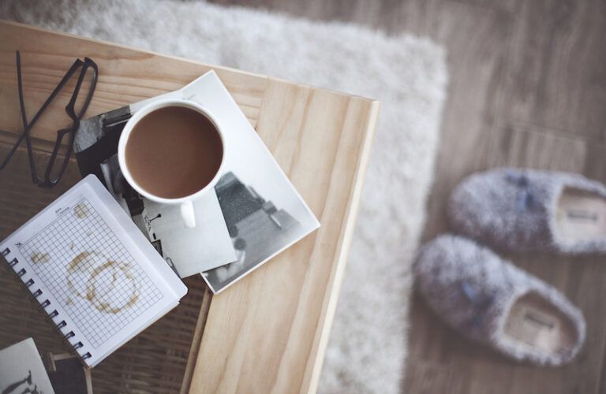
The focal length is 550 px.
The gray fuzzy slipper at pixel <498, 302>: how wide? Tell me briefly.
Roughly 4.6 inches.
Guess the length of the gray fuzzy slipper at pixel <498, 302>. Tell me briefly.
Looks like 10.5 inches.
Tell me how wide the white ceramic mug at pixel <129, 177> is. Tell me briefly.
About 3.4 inches, judging by the image.
